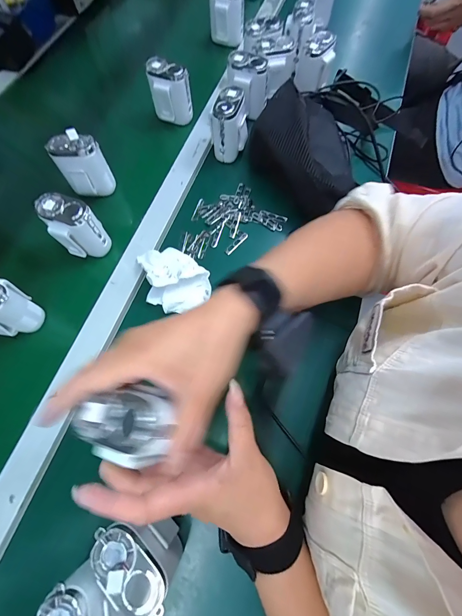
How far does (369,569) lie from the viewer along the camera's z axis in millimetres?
173

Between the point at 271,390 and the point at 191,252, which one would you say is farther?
the point at 191,252

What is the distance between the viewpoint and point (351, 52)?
0.688m

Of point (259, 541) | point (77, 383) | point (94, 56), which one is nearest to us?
point (77, 383)

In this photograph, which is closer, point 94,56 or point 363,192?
point 363,192

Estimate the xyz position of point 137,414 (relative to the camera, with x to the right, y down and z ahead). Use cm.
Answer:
(-6.1, 7.0, 18.9)

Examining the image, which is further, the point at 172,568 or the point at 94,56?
the point at 94,56

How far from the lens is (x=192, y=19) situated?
3.447ft

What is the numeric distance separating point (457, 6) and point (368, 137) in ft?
1.212

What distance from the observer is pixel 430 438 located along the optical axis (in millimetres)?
177

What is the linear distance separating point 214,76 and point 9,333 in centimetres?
122.4

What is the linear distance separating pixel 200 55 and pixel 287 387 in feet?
4.151

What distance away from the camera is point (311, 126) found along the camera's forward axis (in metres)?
0.414

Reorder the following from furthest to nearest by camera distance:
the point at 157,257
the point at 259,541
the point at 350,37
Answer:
the point at 350,37 > the point at 157,257 > the point at 259,541

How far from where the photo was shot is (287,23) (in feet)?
1.706

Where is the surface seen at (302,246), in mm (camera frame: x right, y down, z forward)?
(69, -59, 281)

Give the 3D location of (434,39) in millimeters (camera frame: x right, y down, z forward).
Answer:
(534, -703, 762)

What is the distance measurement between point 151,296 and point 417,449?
1.059 ft

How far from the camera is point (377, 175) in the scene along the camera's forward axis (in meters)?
0.478

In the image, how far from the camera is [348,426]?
0.738ft

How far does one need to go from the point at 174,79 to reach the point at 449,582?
0.629m

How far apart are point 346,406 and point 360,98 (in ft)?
1.845

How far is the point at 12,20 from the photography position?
559 mm
